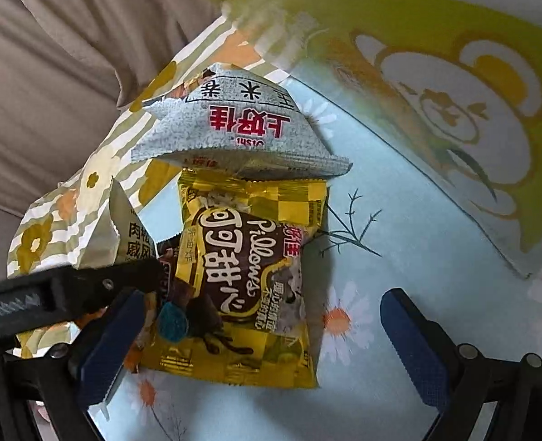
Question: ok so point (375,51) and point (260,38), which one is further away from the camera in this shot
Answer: Point (260,38).

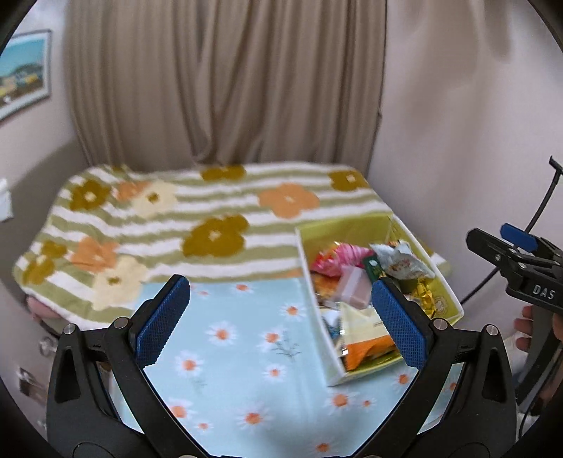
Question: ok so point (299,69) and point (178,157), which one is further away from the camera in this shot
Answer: Point (178,157).

